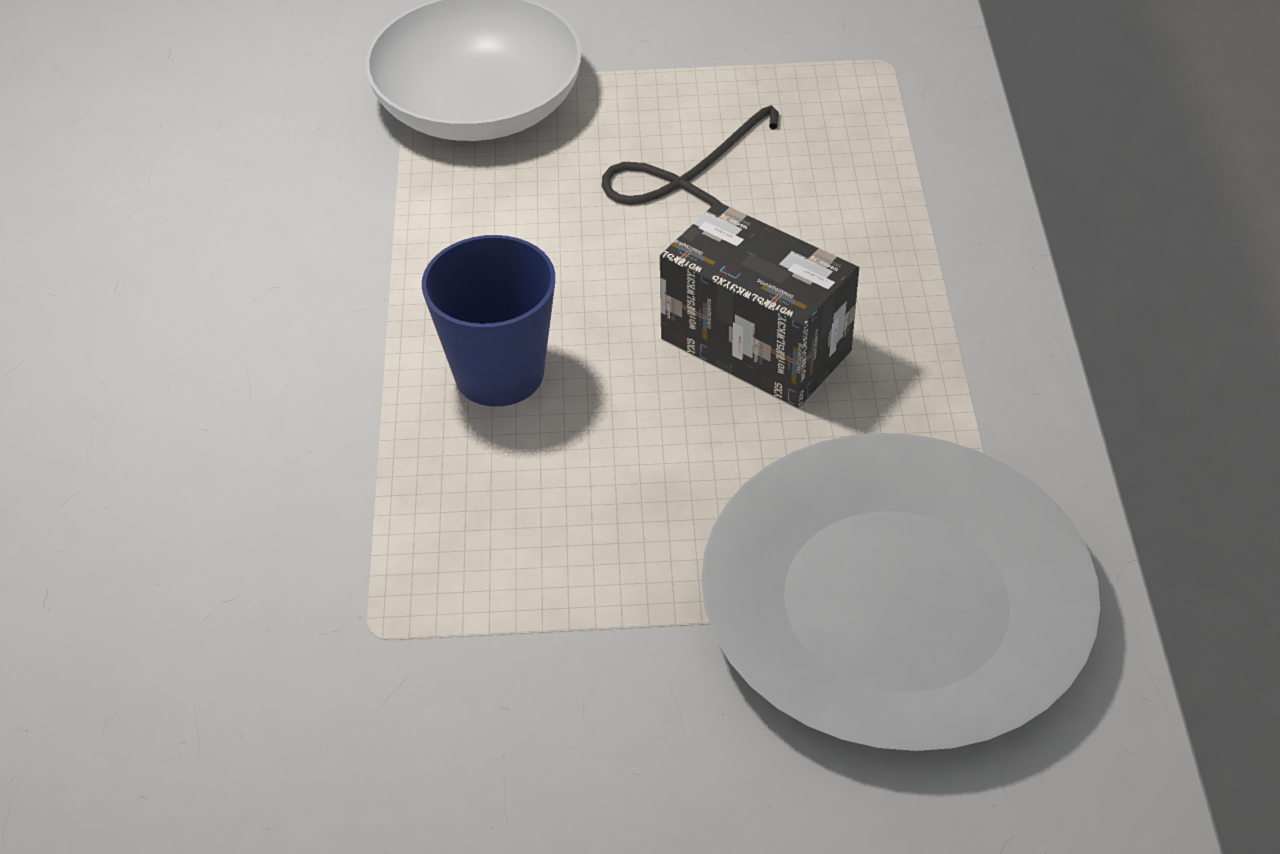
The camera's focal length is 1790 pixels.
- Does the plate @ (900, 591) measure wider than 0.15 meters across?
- Yep.
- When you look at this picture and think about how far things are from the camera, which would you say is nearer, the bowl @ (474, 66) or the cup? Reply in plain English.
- The cup is the nearer one.
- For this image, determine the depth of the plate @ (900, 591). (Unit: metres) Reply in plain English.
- Looks like 1.09 meters.
